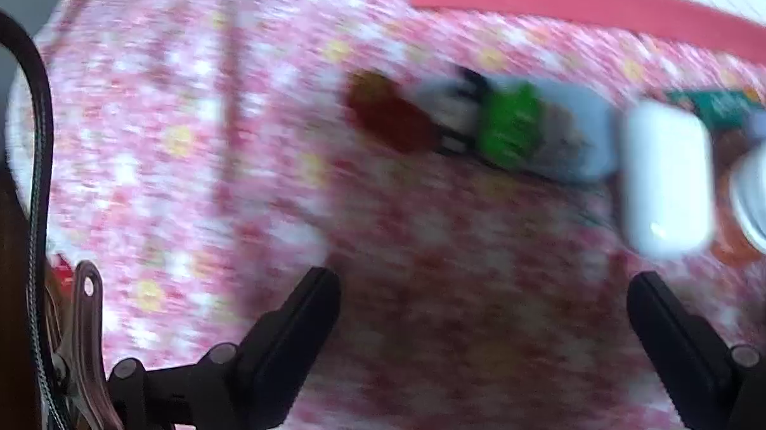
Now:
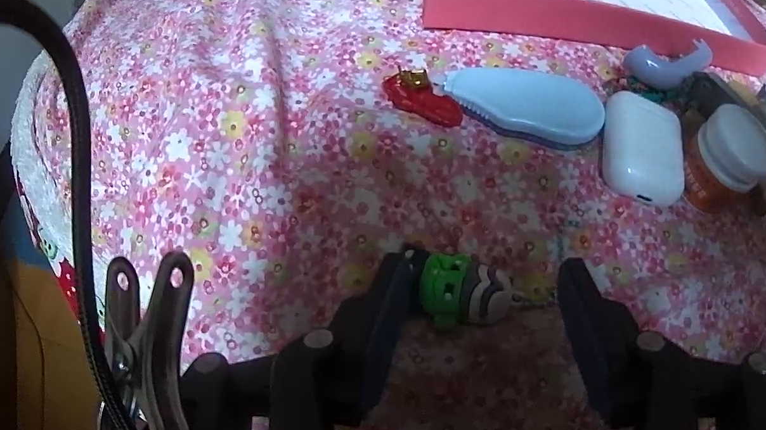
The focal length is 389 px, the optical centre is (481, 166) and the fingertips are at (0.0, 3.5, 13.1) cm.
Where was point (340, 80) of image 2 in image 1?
[298, 78]
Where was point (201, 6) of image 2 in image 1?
out of view
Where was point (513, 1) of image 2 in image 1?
out of view
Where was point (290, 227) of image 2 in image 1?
[232, 261]
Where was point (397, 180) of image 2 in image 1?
[346, 215]
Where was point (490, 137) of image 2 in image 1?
[467, 164]
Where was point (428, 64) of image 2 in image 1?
[407, 58]
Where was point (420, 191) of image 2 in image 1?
[372, 231]
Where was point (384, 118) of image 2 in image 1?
[343, 132]
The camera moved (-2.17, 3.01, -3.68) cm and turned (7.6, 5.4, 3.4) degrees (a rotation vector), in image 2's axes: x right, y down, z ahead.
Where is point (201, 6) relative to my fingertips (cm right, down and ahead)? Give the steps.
Same point in image 1: out of view, so can't triangulate
Depth by eye: about 18.1 cm
Right of the camera: about -17.4 cm
Down from the camera: about -10.0 cm
Offset = (right, down, depth) - fingertips = (-17.4, -10.0, 18.1) - (0.0, 3.5, 13.1) = (-17.4, -13.5, 5.0) cm
Between the fingers? no
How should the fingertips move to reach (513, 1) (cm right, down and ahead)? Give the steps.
Same point in image 1: out of view, so can't triangulate
Depth by eye: about 20.1 cm
Right of the camera: about 1.8 cm
Down from the camera: about -9.1 cm
Offset = (right, down, depth) - fingertips = (1.8, -9.1, 20.1) - (0.0, 3.5, 13.1) = (1.8, -12.6, 7.0) cm
Between the fingers? no
